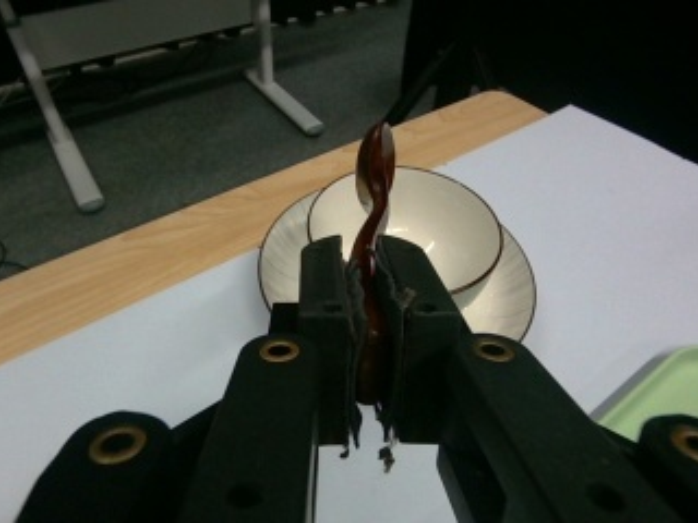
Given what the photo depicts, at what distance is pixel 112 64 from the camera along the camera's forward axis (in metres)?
1.822

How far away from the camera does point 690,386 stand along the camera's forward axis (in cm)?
30.4

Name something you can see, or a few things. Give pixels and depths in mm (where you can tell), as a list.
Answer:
- bowl (419, 223): 327 mm
- spoon (371, 186)

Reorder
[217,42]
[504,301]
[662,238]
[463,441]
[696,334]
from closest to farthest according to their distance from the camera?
[463,441], [504,301], [696,334], [662,238], [217,42]

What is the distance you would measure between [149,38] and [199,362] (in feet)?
5.013

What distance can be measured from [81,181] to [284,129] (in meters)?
0.669

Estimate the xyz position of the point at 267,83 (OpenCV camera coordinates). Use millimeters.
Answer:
(-306, -662, 1744)

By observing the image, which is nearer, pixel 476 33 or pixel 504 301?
pixel 504 301

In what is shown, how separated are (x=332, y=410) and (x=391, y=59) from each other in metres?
2.175

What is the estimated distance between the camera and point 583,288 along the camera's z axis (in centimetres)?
35.8

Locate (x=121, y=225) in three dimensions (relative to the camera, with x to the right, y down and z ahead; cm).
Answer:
(-62.9, -9.9, 126.0)

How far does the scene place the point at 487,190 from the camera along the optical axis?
431mm

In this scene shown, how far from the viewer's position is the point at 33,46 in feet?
4.236

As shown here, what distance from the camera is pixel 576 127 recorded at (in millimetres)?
515

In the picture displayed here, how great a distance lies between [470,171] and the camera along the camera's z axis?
0.450m

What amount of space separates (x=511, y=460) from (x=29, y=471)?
0.913ft

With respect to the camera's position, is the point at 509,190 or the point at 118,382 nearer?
the point at 118,382

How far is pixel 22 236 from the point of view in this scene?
120.8 cm
